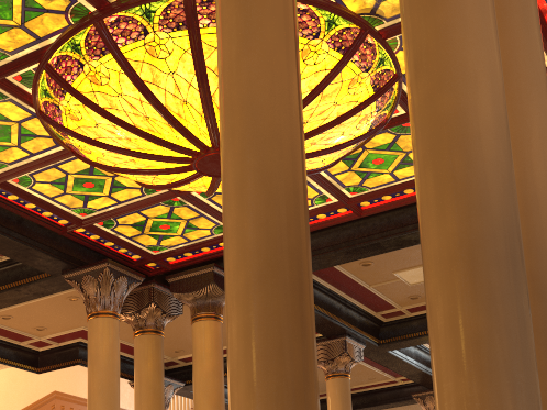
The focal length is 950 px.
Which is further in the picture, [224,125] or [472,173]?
[224,125]

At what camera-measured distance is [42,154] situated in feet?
29.0

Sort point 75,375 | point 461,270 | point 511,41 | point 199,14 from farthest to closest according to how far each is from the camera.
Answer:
point 75,375
point 199,14
point 511,41
point 461,270

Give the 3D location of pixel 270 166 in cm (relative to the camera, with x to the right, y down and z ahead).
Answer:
(-1, -14, 383)

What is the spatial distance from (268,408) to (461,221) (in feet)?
3.10

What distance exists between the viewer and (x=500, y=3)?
14.8 feet

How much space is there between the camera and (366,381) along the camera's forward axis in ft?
56.8

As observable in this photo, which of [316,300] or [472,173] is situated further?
[316,300]

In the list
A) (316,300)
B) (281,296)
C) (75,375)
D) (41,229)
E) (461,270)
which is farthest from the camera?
(75,375)

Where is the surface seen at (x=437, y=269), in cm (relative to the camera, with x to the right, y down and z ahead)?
(56, 22, 329)

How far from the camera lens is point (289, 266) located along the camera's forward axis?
12.1 ft

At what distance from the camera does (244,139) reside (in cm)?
390

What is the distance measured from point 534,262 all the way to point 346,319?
931 centimetres

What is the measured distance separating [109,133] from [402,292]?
20.5 feet

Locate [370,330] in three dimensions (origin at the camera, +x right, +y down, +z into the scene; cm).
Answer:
(144, 182, 1385)

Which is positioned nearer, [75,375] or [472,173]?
[472,173]

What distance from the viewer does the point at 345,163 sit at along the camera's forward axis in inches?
368

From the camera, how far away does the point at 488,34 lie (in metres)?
3.62

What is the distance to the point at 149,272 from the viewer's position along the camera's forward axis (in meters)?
11.5

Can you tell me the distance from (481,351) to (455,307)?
0.60ft

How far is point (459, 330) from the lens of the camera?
3.15 metres

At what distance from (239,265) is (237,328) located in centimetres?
25

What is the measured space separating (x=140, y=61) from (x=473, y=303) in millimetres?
4440
